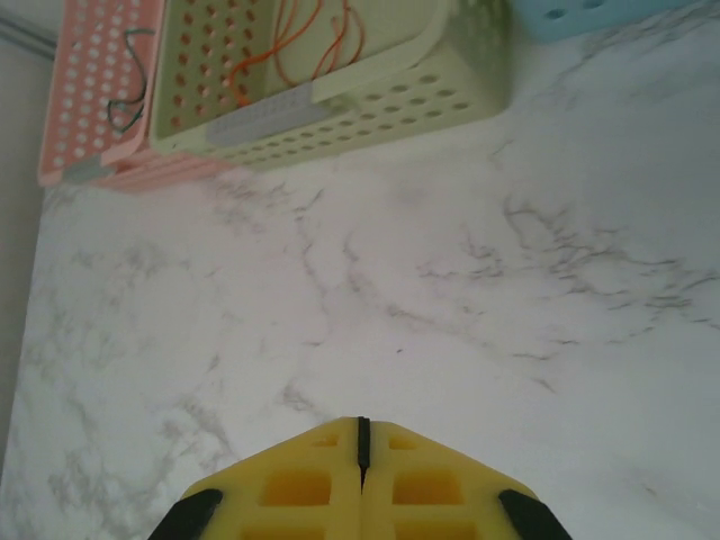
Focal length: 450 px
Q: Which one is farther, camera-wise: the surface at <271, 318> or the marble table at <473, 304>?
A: The surface at <271, 318> is the more distant one.
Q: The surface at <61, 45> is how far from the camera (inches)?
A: That's 16.7 in.
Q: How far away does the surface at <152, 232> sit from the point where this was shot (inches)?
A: It's roughly 17.0 in from the lens.
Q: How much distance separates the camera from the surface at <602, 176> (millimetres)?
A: It's 192 mm away.
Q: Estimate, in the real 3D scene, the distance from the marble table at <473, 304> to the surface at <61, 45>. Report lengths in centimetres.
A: Roughly 46.4 cm in a straight line.
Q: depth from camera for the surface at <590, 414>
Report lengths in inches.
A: Its depth is about 7.2 in.
